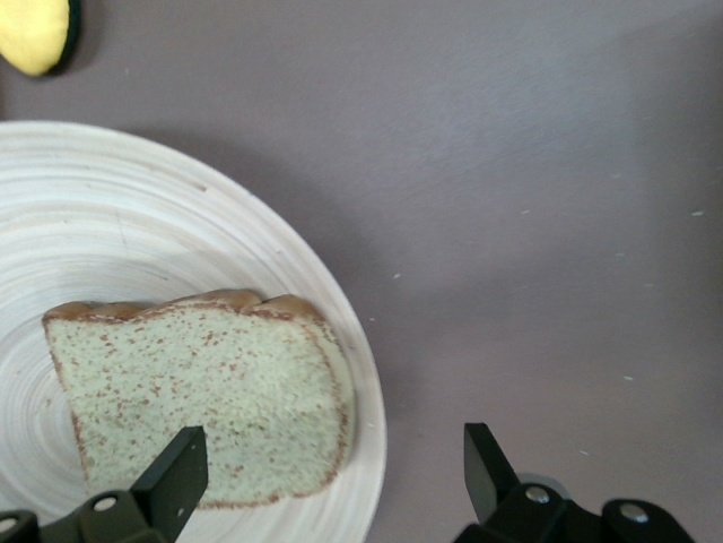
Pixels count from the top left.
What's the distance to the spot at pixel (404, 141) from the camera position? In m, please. Its depth is about 0.242 m.
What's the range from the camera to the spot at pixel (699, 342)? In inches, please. It's 10.9 in away.
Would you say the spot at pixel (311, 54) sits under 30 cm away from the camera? Yep
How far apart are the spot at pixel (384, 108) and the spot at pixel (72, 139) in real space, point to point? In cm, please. They're about 15.0 cm apart.
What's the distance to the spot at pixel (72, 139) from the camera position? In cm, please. Somewhere near 18.7 cm.
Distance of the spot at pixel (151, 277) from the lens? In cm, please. Depth: 21.8 cm.
